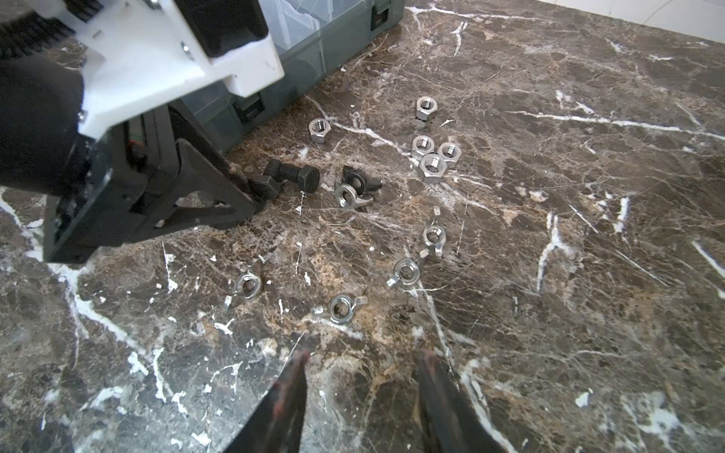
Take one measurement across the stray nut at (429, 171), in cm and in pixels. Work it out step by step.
True span ≈ 2.8 cm
Edge pixels: (424, 182), (438, 155)
Span in pixels = sqrt((438 - 424)^2 + (182 - 155)^2) = 30 px
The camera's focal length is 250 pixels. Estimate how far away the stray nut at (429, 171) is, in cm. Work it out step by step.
Distance from the camera = focal length * true span / span in pixels = 250 * 2.8 / 30 = 23.3 cm
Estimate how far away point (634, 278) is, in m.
0.200
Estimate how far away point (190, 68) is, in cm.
11.3
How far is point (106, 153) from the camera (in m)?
0.107
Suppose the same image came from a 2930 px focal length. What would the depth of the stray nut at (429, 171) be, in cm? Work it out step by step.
Distance from the camera = focal length * true span / span in pixels = 2930 * 2.8 / 30 = 273.5 cm
